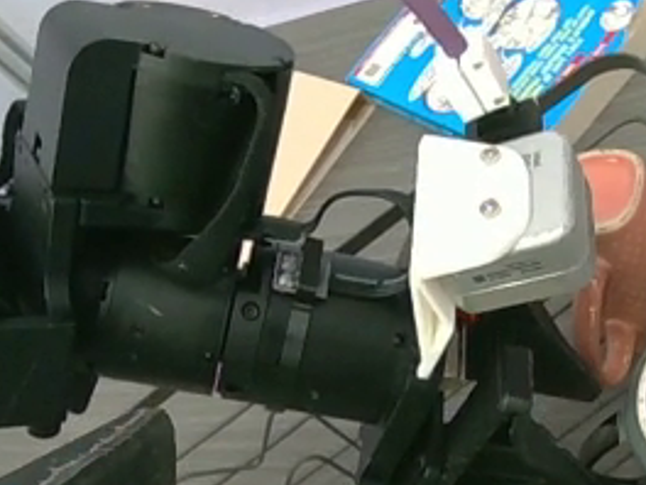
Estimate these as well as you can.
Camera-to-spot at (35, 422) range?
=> 294 mm
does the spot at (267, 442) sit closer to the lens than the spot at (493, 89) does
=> No
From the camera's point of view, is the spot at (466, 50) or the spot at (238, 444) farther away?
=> The spot at (238, 444)
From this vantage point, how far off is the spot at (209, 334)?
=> 294 mm
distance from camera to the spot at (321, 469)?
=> 543 mm
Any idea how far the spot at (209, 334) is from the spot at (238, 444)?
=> 314 mm
